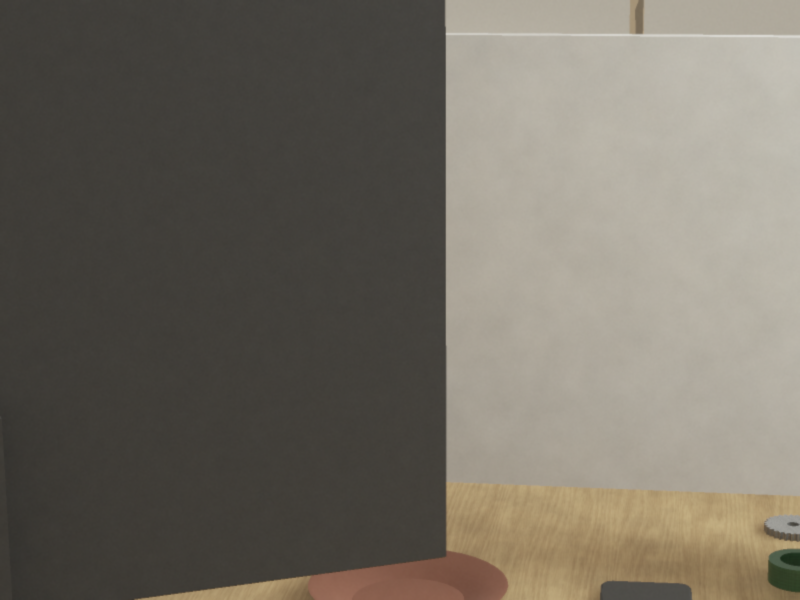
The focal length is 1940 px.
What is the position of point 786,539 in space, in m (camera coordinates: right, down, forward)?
(0.337, 0.209, 1.692)

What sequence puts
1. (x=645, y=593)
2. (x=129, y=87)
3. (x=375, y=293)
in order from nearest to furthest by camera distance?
(x=129, y=87) → (x=375, y=293) → (x=645, y=593)

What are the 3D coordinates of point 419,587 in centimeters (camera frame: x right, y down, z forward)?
(1.6, 23.4, 158.3)

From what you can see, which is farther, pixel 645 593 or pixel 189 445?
pixel 645 593

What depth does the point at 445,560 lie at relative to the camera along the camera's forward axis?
5.296 feet

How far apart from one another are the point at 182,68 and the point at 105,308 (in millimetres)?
147

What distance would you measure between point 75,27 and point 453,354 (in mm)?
1073

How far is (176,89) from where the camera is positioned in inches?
44.21

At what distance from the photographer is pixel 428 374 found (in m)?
1.216

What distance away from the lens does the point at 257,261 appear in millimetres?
1162

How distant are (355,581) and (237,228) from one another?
1.692 feet

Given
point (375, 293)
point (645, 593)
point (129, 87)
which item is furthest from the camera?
point (645, 593)

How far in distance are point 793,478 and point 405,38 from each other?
1.083 meters

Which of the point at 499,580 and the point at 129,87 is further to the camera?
the point at 499,580

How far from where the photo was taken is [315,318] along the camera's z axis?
3.880 ft

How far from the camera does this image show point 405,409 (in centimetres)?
121.6

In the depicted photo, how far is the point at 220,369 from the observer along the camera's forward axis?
46.04 inches

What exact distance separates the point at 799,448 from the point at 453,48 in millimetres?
567

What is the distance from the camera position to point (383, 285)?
3.914 feet

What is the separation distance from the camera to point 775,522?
1.718 meters

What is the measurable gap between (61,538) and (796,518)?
79.6cm

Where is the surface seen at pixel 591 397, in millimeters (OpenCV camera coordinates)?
(208, 106, 2108)

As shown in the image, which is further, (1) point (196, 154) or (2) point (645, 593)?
(2) point (645, 593)
